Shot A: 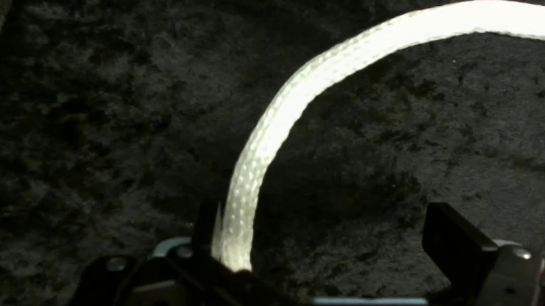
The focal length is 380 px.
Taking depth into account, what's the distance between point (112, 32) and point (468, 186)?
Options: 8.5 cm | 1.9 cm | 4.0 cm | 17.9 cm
17.9 cm
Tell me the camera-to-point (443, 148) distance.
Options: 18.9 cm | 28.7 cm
18.9 cm
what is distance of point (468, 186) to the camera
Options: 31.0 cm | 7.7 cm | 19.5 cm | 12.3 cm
19.5 cm
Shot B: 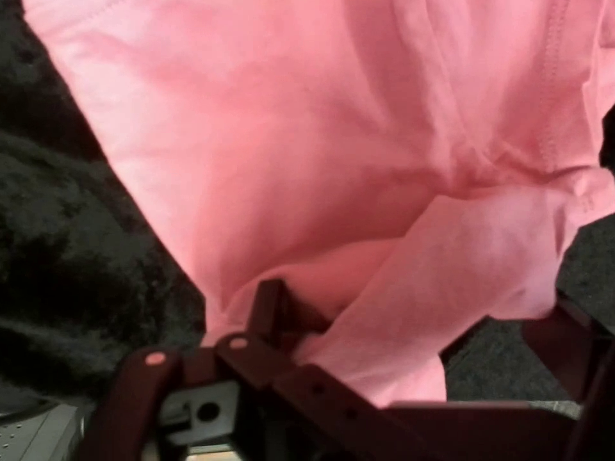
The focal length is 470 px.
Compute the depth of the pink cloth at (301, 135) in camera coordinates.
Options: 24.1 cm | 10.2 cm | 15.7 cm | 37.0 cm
15.7 cm
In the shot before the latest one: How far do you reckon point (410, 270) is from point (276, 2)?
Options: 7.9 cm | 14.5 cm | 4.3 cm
14.5 cm
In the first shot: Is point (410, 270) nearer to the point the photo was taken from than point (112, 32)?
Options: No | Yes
No
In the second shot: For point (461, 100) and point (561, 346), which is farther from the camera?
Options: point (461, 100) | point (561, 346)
point (461, 100)
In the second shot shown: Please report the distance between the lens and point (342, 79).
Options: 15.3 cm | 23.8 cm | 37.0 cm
15.3 cm
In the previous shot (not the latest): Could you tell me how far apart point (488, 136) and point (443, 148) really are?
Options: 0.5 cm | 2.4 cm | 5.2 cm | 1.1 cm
2.4 cm
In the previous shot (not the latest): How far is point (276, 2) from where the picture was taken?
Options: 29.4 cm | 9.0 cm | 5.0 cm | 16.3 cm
16.3 cm
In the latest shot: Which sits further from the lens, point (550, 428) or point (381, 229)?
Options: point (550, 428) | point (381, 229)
point (381, 229)
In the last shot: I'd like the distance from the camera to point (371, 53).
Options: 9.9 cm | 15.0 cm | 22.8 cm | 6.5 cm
15.0 cm
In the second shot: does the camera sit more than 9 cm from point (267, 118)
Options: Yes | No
Yes
